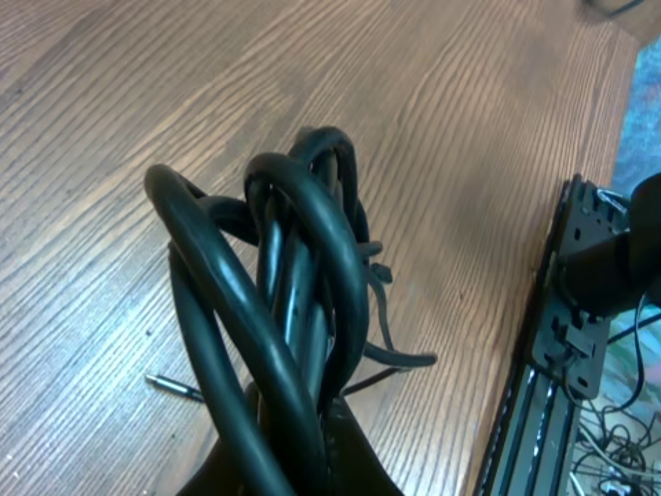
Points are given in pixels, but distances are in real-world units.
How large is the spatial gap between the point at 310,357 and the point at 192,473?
0.807 ft

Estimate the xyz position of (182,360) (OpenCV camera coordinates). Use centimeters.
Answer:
(-10.3, 7.8, 30.4)

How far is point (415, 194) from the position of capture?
1.450ft

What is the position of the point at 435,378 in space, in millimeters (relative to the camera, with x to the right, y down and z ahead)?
(85, 106, 370)

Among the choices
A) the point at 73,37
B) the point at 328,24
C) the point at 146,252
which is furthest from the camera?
the point at 328,24

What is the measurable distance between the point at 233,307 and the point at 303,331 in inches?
0.70

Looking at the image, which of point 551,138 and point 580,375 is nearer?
point 580,375

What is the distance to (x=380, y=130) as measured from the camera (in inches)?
18.13

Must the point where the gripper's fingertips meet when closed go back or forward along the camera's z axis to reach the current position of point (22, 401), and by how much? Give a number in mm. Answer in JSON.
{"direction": "forward", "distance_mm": 165}

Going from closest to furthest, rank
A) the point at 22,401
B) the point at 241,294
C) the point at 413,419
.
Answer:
the point at 241,294, the point at 22,401, the point at 413,419

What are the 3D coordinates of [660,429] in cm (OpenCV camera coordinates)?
(105.0, 57.8, 147.9)

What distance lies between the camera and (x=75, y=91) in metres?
0.355

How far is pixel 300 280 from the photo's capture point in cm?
8.2

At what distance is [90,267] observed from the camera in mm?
305

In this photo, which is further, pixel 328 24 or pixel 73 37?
pixel 328 24

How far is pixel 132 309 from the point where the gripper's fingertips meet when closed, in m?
0.248

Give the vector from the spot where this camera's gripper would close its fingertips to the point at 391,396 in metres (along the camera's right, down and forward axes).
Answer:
(0.054, 0.081, 0.255)

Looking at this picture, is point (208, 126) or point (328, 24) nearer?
point (208, 126)

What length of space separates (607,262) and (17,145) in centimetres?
47.1

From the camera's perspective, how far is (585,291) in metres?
0.394

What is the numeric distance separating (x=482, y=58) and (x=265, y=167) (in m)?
0.576

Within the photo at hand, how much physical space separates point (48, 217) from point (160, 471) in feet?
0.630

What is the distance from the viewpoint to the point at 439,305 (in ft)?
1.313

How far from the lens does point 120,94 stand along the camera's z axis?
14.52 inches

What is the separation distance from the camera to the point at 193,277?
72 mm

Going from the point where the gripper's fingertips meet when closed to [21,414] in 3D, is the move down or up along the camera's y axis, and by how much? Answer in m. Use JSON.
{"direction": "down", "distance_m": 0.067}

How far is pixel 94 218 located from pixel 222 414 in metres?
0.302
